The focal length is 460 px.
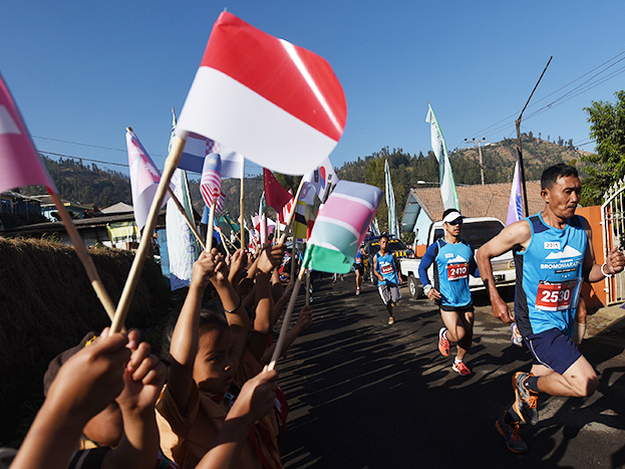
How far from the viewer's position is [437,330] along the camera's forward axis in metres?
8.74

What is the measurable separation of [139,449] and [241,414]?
0.34m

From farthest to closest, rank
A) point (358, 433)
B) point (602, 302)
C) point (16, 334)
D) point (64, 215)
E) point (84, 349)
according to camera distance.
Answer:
point (602, 302) → point (16, 334) → point (358, 433) → point (64, 215) → point (84, 349)

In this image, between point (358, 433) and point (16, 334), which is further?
point (16, 334)

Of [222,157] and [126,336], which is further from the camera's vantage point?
[222,157]

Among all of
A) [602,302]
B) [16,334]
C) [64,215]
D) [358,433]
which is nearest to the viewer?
[64,215]

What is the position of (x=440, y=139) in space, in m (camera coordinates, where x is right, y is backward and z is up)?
(2.64, -9.47, 1.96)

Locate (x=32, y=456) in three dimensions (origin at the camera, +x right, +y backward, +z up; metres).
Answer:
(-0.59, -0.95, -0.47)

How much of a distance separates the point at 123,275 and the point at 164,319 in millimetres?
1540

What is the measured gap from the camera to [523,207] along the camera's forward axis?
32.3 ft

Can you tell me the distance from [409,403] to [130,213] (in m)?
22.2

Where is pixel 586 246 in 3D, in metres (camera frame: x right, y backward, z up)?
(2.17, -3.69, -0.10)

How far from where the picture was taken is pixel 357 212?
6.80 feet

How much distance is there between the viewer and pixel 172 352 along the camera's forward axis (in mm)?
1745

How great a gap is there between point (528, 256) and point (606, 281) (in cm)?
601

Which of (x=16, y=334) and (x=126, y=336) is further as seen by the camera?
(x=16, y=334)

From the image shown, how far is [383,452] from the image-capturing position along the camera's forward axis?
12.8 feet

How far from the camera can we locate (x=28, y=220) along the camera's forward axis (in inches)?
1461

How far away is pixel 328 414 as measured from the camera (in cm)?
496

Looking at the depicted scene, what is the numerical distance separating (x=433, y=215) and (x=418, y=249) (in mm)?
20137

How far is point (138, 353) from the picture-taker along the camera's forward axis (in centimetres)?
124

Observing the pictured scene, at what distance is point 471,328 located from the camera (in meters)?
5.89

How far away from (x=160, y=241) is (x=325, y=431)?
6.19 metres
